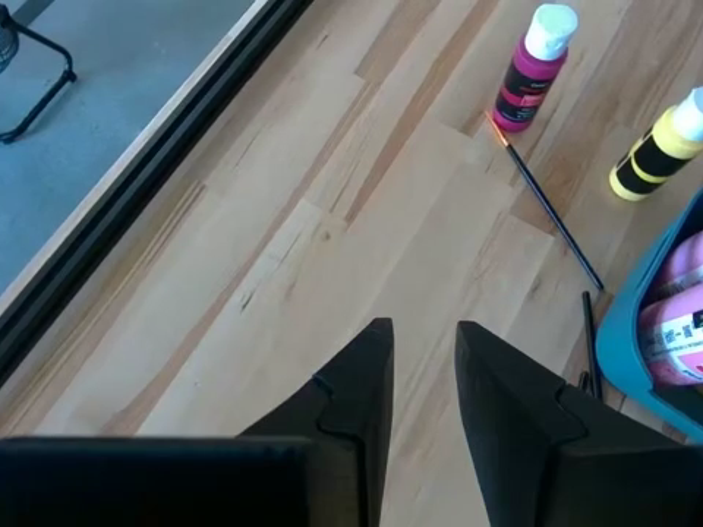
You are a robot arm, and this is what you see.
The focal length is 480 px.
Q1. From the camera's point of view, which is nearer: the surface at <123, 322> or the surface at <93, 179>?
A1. surface at <123, 322>

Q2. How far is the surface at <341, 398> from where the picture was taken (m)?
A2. 0.068

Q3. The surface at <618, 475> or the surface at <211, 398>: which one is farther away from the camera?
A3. surface at <211, 398>

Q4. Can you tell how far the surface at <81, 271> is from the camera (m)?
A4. 0.339

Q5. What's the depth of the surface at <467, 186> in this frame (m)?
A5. 0.355

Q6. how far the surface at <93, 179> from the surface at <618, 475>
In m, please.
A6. 1.532

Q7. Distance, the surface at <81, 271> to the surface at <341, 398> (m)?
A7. 0.328

